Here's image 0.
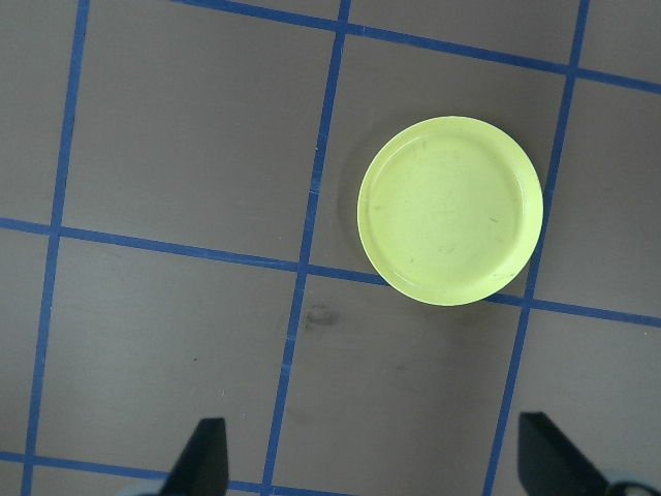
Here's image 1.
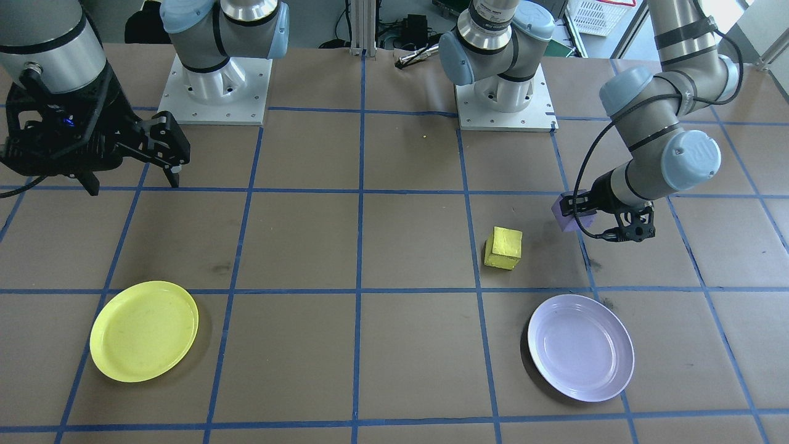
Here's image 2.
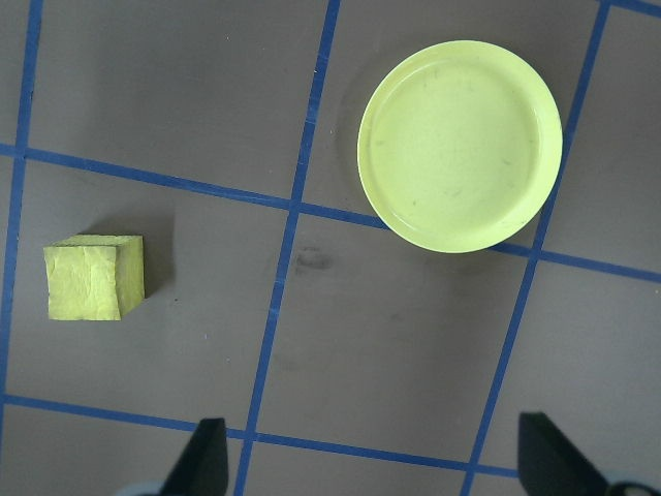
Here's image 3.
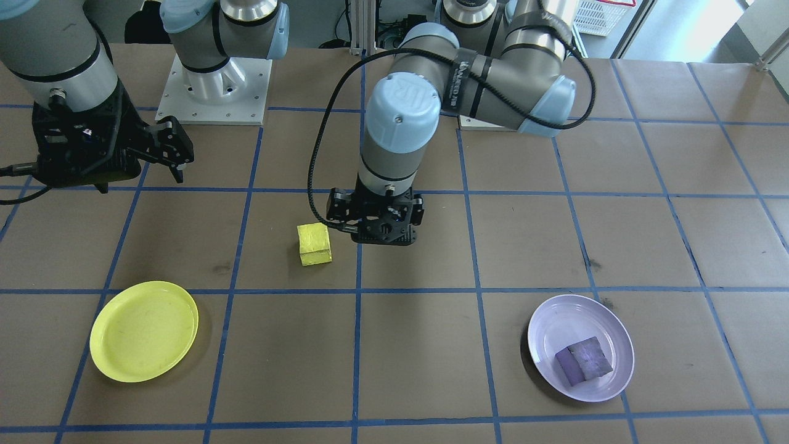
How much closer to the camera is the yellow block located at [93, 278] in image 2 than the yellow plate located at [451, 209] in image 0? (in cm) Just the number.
9.7
